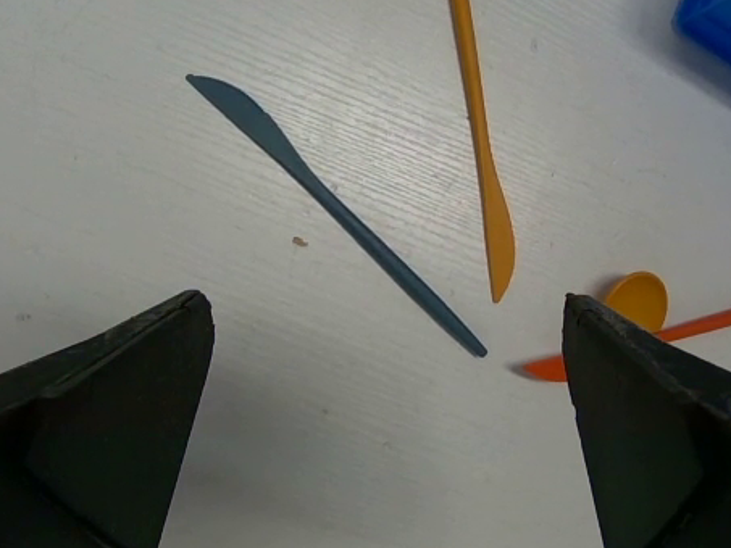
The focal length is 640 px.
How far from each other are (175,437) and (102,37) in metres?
0.215

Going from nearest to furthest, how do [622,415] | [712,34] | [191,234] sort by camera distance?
[622,415]
[191,234]
[712,34]

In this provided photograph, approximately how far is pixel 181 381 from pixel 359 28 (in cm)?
21.5

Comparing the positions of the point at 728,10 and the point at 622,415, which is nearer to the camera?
the point at 622,415

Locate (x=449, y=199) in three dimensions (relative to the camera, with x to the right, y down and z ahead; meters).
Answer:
(0.041, -0.037, 0.305)

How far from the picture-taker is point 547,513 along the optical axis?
0.320 m

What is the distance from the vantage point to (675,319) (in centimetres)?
32.7

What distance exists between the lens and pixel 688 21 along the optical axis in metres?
0.311

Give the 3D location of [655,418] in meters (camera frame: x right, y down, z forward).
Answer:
(0.042, 0.021, 0.091)

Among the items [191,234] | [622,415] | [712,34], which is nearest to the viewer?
[622,415]

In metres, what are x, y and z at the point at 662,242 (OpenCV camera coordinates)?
(0.157, -0.016, 0.324)

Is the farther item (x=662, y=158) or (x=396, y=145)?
(x=662, y=158)

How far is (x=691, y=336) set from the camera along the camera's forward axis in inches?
12.92

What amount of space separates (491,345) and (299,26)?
0.178 m

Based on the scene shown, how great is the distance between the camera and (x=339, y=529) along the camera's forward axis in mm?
305

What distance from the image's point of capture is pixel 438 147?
0.995 ft

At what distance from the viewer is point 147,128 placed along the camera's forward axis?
0.929ft

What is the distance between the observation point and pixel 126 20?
0.280 meters

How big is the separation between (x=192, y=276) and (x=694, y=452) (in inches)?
9.56

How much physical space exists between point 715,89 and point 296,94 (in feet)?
0.738

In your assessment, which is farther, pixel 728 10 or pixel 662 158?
pixel 662 158

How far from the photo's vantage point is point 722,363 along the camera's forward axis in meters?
0.333

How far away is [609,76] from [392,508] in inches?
9.54
